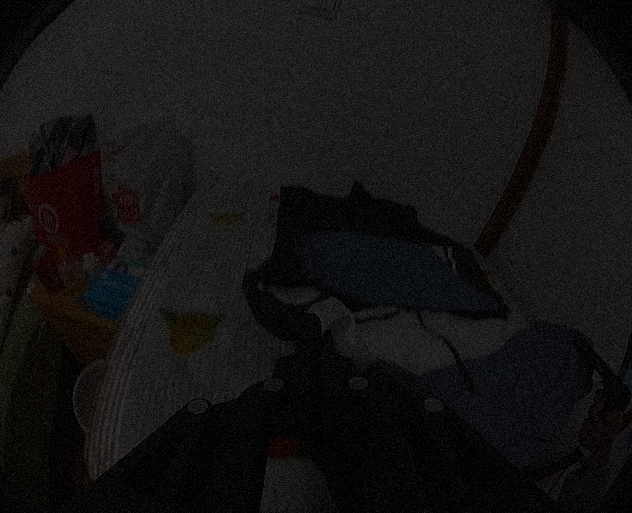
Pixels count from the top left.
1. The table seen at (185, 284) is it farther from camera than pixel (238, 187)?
No
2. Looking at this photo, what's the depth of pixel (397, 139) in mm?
About 523 mm
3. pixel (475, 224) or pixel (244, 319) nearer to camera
Pixel (244, 319)
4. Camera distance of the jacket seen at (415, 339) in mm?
About 300 mm
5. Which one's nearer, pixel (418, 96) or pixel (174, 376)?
Pixel (174, 376)
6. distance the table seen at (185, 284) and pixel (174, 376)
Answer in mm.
About 126 mm
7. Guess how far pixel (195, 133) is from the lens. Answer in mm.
About 475 mm
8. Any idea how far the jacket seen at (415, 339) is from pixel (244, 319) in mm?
About 223 mm
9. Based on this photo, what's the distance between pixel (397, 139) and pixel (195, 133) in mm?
About 503 mm
